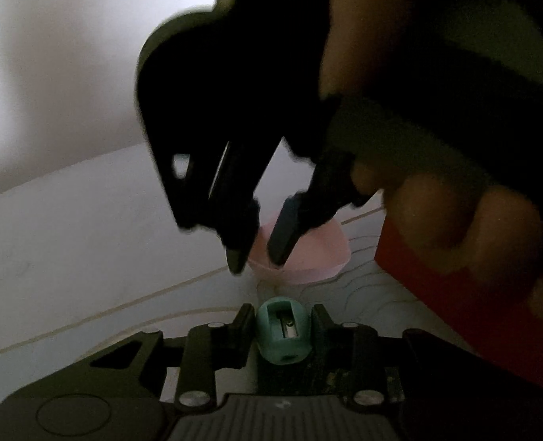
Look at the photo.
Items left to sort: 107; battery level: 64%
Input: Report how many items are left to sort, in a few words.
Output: 107 items
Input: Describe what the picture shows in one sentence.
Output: A dark gripper at the bottom has its jaws around a small rounded teal object over a pale surface, with a pink object behind it, something red on the right and a large, blurry dark shape overhead.
Input: Estimate the distance between the camera and the teal pencil sharpener located at 282,330. (in cm) Leave out the unit.
Output: 12.4
Input: The point at 75,327 is less than 40 centimetres from camera, true? Return a boolean.
Output: true
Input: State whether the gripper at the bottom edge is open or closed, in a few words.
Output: Closed around a teal object
Input: how far between the point at 75,327 and the teal pencil sharpener located at 282,330
(in cm) Leave out the unit.
Output: 16.0
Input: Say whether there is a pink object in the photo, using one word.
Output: Yes
